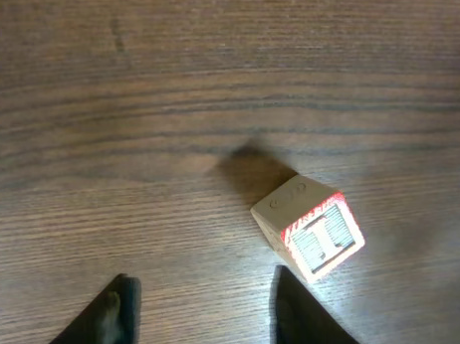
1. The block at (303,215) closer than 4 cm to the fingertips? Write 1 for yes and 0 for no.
0
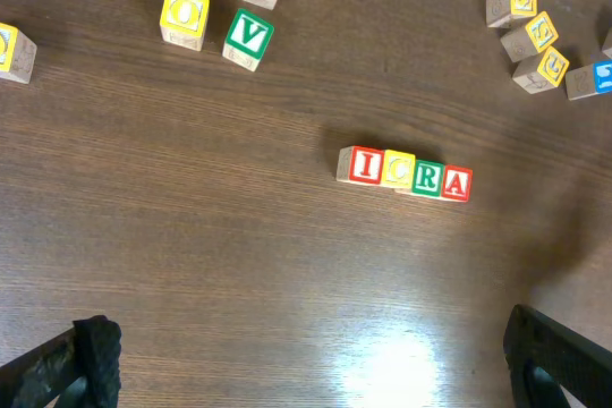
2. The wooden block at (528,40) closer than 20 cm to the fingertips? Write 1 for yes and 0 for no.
0
